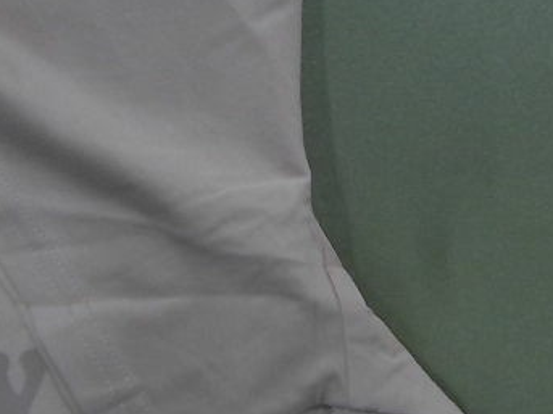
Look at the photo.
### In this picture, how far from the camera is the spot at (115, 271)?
Depth: 25.4 centimetres.

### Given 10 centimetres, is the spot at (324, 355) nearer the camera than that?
no

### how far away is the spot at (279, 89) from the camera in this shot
About 24.8 centimetres from the camera.

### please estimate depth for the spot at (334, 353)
The spot at (334, 353) sits about 24.1 centimetres away.

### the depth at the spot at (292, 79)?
Its depth is about 24.8 centimetres.

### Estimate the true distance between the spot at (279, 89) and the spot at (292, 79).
Close to 0.5 centimetres.

